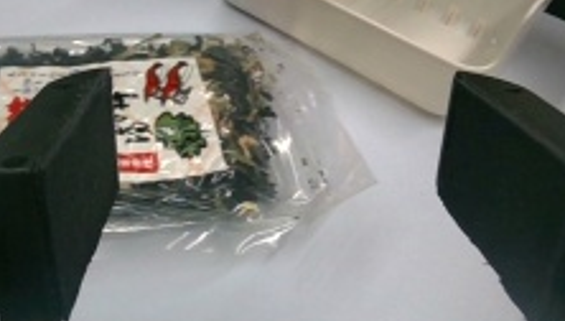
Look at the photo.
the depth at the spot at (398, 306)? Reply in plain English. Looks like 28.7 centimetres.
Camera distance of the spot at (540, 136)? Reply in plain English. Close to 8.4 centimetres.
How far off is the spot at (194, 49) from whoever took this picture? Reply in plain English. 36.8 centimetres or so.
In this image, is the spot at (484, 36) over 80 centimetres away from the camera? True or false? False.
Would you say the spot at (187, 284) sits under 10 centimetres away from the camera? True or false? False.
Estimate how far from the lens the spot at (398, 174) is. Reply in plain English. 35.0 centimetres or so.
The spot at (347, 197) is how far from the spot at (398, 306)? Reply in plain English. Just about 6.5 centimetres.
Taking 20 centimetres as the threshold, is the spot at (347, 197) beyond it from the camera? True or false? True.
